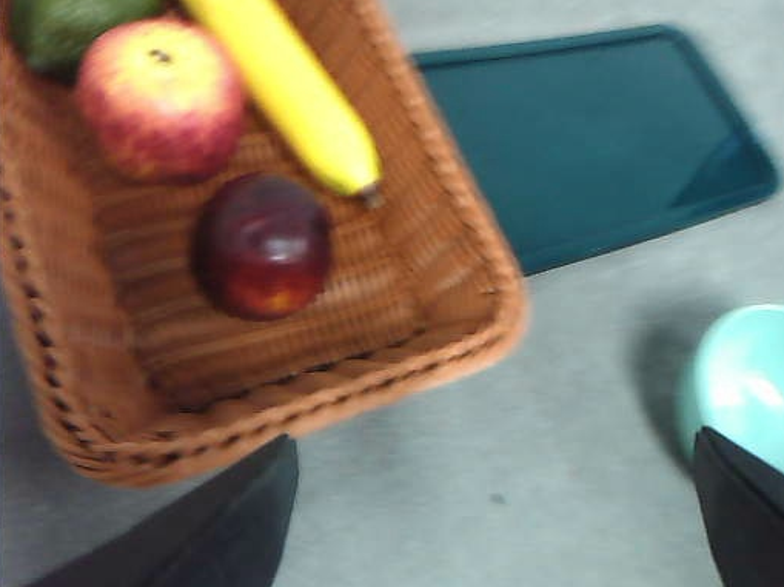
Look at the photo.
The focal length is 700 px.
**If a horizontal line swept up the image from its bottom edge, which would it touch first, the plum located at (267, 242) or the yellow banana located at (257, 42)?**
the plum

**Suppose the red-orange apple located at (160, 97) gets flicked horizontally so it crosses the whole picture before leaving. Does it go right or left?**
right

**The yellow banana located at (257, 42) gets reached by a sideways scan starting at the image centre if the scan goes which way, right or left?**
left

